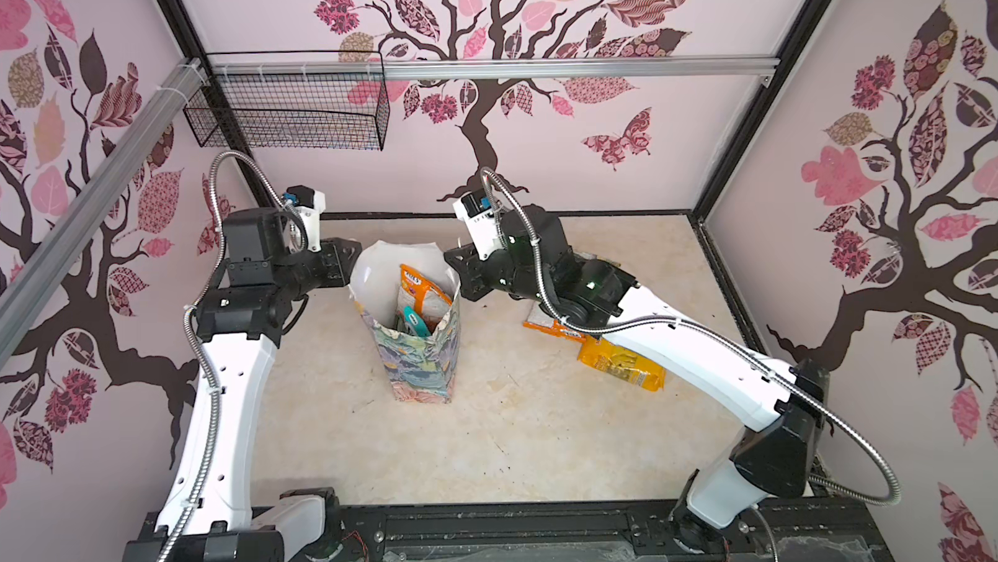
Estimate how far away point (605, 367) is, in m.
0.92
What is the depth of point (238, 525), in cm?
39.9
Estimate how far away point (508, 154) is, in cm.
115.1
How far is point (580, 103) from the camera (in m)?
1.04
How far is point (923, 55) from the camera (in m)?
0.67
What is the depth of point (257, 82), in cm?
93.3
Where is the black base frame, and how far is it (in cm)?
(835, 552), 74.1 cm
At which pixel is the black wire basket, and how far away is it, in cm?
(329, 113), 81.9 cm
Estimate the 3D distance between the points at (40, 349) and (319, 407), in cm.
44.7
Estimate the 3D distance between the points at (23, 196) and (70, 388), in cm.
27.0
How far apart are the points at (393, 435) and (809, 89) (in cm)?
109.6
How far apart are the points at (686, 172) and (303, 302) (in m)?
1.05
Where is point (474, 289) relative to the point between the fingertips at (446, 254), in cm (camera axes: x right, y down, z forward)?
4.4, 4.9, -8.5
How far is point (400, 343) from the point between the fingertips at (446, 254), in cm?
15.8
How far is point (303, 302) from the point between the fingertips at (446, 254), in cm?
22.2
